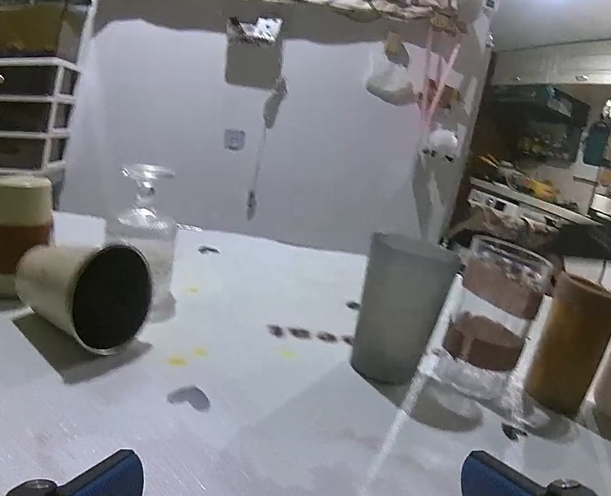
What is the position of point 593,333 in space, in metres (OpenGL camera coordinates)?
(0.259, -0.066, -0.374)

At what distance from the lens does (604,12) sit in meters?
1.83

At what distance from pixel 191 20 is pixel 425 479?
4.125 feet

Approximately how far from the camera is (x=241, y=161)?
1.31m

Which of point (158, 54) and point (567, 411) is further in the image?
point (158, 54)

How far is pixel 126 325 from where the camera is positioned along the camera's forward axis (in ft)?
1.15

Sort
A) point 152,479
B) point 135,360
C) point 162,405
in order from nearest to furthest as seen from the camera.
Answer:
point 152,479 < point 162,405 < point 135,360

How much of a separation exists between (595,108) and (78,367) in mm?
3355

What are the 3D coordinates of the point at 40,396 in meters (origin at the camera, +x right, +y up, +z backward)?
(-0.167, -0.087, -0.260)

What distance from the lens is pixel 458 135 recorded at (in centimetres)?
134.7

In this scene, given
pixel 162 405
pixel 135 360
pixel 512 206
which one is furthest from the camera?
pixel 512 206

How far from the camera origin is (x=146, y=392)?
0.29 m

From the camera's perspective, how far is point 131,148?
125.5 centimetres

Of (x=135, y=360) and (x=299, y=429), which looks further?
(x=135, y=360)

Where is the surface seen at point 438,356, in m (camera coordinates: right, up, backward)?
(0.121, -0.096, -0.419)

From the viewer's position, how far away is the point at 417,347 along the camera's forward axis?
380 millimetres

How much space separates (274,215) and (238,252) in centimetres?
69.8

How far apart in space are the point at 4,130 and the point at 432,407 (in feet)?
3.67

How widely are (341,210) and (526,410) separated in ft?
3.38

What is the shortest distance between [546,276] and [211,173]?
105.9 centimetres

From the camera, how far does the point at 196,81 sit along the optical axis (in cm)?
123.5

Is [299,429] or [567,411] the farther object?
[567,411]

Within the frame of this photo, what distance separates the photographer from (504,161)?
350.7 cm
